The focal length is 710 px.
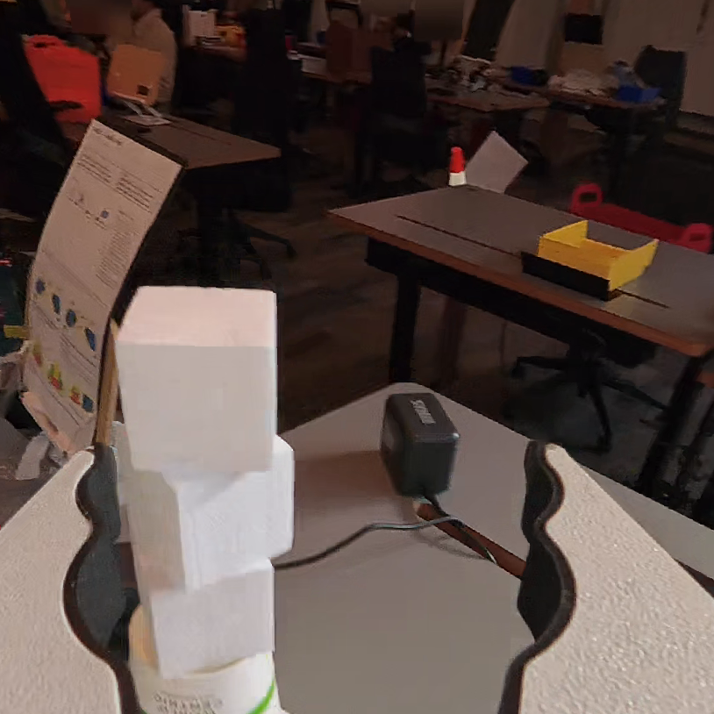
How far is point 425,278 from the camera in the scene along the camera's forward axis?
2.262 metres

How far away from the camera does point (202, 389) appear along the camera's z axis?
0.229 metres

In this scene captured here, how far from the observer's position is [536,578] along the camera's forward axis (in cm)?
10.1

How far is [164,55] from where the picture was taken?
3.609 meters

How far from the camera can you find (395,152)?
517.0cm
